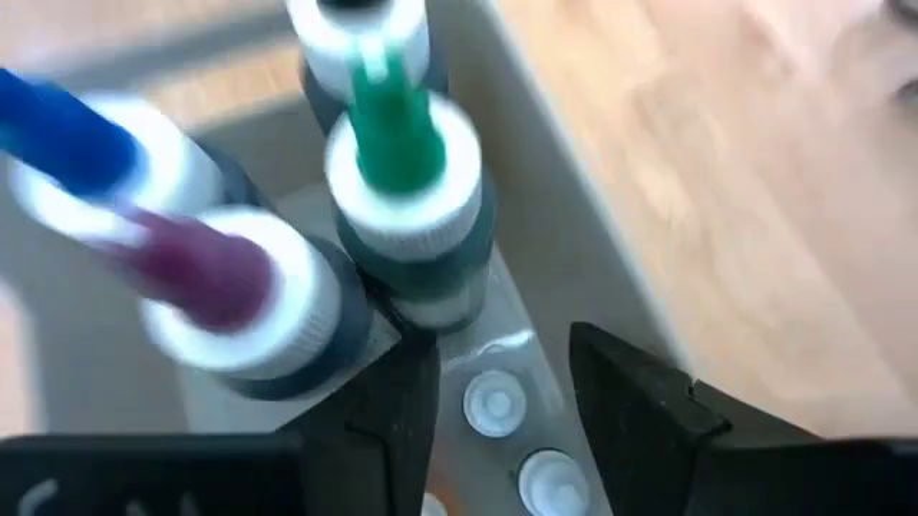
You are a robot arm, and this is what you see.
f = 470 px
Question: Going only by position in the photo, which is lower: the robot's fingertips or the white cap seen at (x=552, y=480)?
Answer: The white cap seen at (x=552, y=480)

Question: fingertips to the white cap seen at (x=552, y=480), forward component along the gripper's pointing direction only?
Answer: 1.6 centimeters

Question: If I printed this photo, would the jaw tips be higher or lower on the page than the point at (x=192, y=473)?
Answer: Higher

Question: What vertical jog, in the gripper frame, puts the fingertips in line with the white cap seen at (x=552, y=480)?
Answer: 6.0 centimeters down

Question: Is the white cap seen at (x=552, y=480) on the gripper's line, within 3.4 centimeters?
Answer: No

